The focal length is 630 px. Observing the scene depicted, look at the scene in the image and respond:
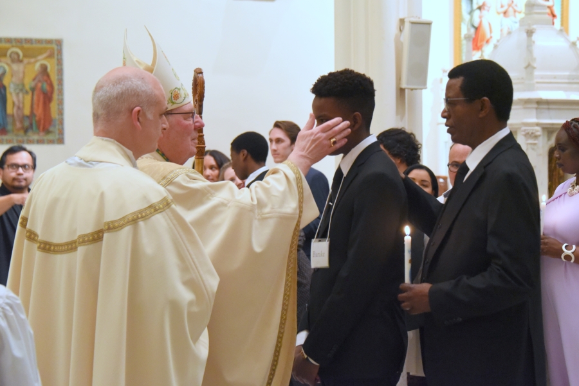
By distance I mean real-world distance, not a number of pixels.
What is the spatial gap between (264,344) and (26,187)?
3.21 metres

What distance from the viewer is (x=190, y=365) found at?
2012mm

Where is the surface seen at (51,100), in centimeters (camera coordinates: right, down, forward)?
(-275, -107, 730)

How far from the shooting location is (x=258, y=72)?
773cm

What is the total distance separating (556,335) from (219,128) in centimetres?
556

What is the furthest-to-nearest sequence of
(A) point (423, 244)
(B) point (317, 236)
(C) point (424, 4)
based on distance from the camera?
(C) point (424, 4)
(A) point (423, 244)
(B) point (317, 236)

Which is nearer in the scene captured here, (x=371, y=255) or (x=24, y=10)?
(x=371, y=255)

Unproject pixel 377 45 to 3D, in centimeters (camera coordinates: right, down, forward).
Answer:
(82, -137, 587)

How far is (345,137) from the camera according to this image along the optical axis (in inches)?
98.7

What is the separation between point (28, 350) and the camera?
46.2 inches

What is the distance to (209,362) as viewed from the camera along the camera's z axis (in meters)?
2.46

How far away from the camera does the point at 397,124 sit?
612 cm

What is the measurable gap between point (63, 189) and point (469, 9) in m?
9.99

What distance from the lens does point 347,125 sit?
2.43 m

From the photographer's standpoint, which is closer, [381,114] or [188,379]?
[188,379]

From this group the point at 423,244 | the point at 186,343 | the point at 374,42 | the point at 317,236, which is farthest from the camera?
the point at 374,42

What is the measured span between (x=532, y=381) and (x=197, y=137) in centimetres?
181

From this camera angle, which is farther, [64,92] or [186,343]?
[64,92]

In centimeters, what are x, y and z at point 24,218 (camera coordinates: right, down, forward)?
(-92, 9, 220)

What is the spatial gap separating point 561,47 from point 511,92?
7.06 m

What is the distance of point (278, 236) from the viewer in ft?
7.98

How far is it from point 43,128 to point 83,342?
19.3ft

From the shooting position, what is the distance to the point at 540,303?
2363 mm
